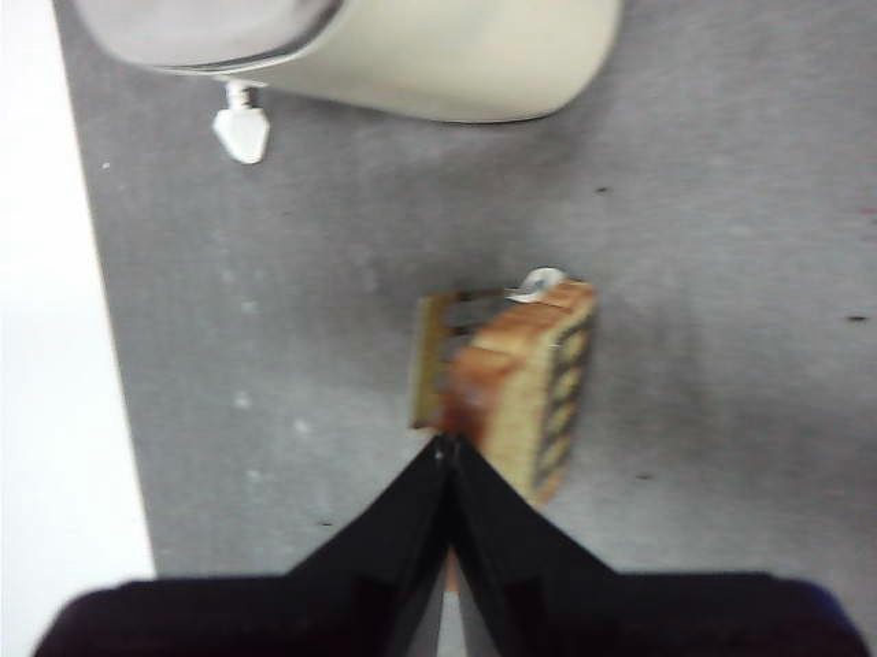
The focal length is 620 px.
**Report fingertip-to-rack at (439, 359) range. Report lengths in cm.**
~19.5 centimetres.

